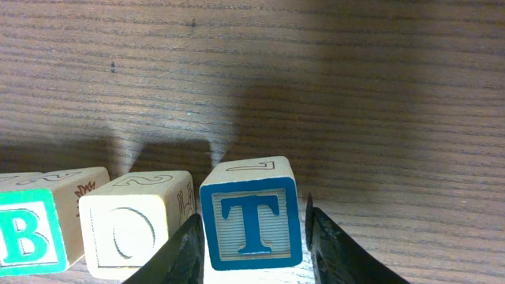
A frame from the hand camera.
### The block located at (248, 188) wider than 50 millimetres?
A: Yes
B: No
B: No

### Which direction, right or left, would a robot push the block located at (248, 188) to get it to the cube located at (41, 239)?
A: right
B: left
B: left

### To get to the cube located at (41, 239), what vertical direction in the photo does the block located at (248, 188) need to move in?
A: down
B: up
A: down

